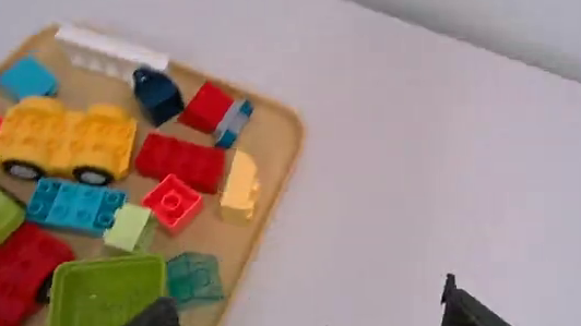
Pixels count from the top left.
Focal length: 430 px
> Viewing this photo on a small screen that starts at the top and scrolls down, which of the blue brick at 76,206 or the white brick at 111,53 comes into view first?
the white brick
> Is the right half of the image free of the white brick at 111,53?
yes
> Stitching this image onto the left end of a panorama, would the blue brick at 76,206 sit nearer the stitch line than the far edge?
no
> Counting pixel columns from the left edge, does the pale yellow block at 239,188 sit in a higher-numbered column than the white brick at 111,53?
yes
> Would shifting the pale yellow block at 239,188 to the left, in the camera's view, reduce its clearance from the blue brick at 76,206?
yes
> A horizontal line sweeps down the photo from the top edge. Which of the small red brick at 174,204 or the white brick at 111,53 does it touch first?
the white brick
